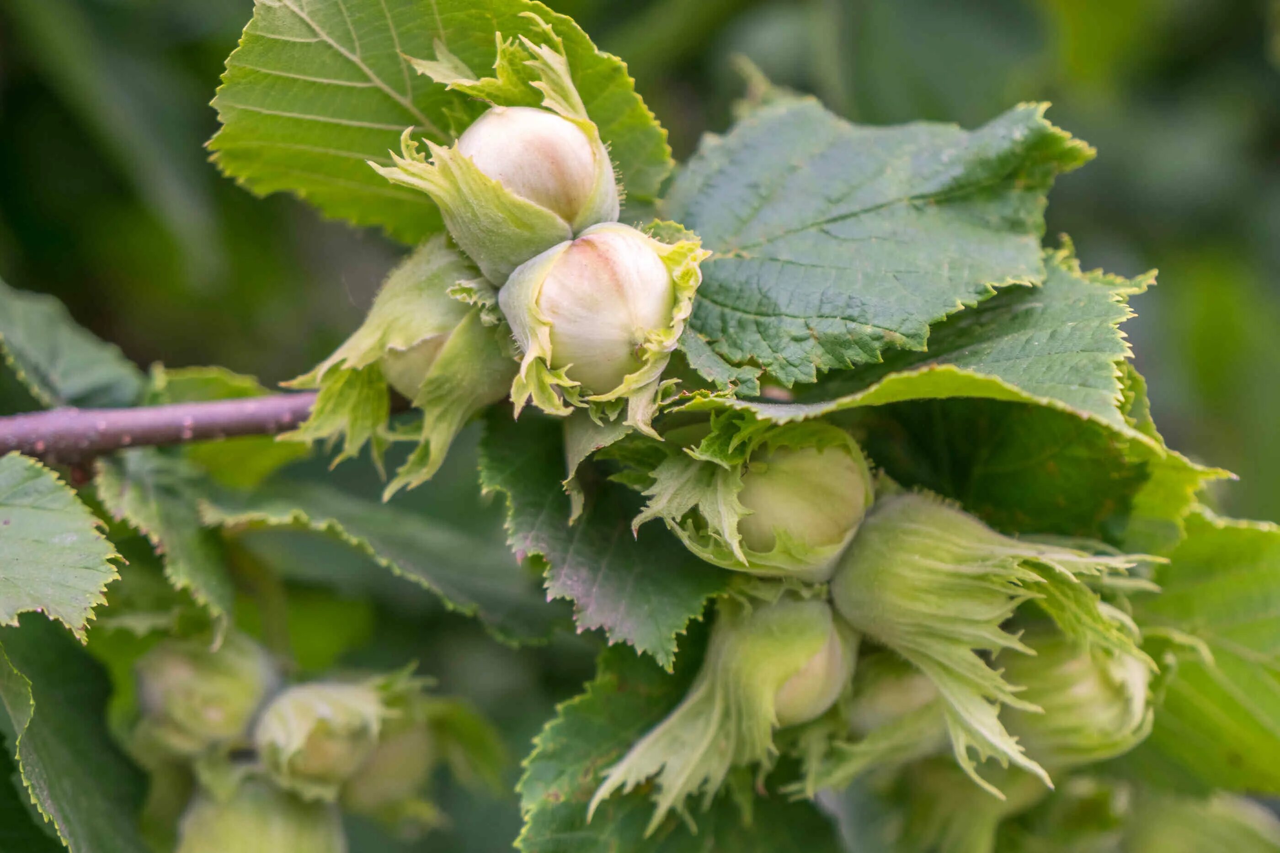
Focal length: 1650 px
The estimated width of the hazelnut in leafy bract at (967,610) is 21 millimeters.
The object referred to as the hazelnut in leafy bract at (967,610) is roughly 39 millimeters long.
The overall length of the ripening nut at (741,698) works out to 40 millimeters.
